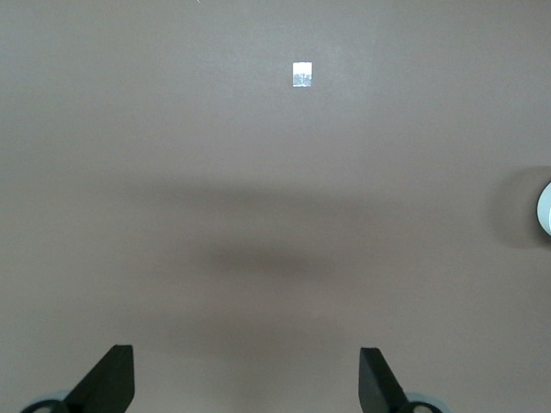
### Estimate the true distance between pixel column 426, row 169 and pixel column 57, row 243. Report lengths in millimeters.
It's about 550 mm.

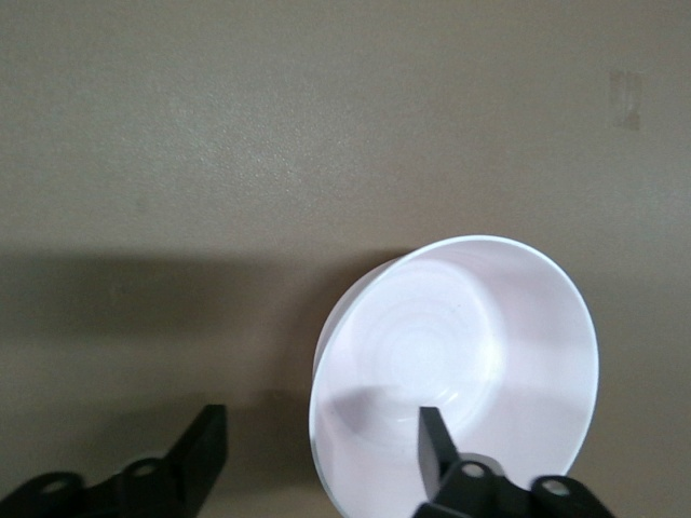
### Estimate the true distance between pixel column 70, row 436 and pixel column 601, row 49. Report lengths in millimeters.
It's about 295 mm.

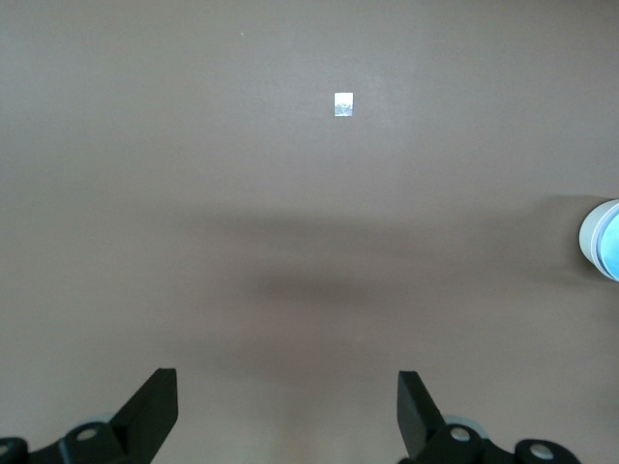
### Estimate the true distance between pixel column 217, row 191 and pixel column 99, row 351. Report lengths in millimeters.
It's about 343 mm.

